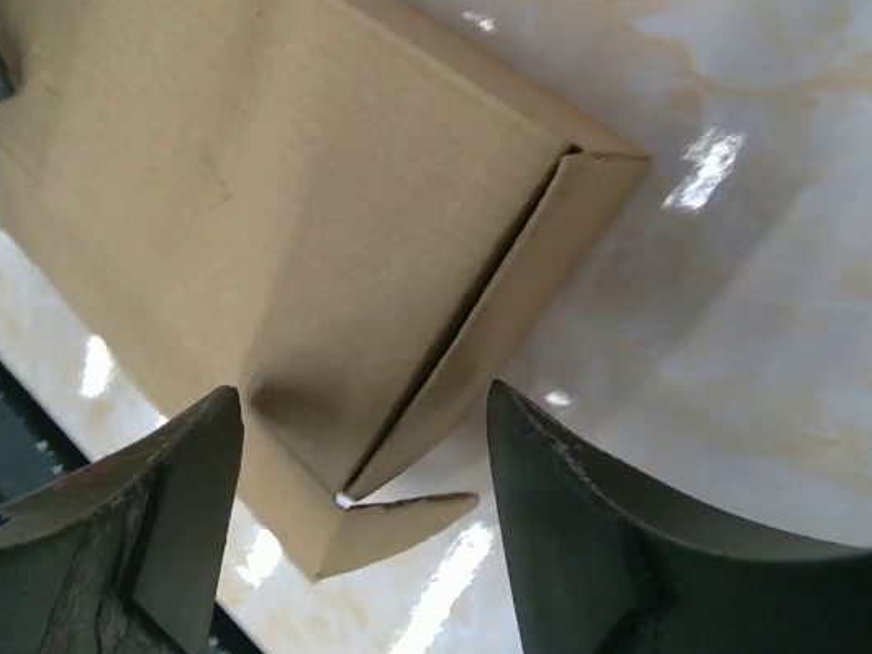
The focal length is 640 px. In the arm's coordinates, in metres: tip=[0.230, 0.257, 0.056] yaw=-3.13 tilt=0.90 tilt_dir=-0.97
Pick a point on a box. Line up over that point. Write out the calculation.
Box: at (304, 200)
Spot straight below the gripper: (365, 399)
Gap right in the image ≈ -0.008 m
Gap up in the image ≈ 0.045 m
Image right, in the arm's axes = (cos(yaw), sin(yaw)) = (cos(-3.13), sin(-3.13)) = (-1.000, -0.012)
Image up, in the arm's axes = (-sin(yaw), cos(yaw)) = (0.012, -1.000)
Move = gap right · image right + gap up · image up = -0.008 · (-1.000, -0.012) + 0.045 · (0.012, -1.000) = (0.009, -0.045) m
New position = tip + move = (0.230, 0.257) + (0.009, -0.045) = (0.239, 0.212) m
Distance to move = √(0.009² + (-0.045)²) = 0.046 m
Lined up before the move (within 0.02 m)? 0.046 ≥ 0.02, so no
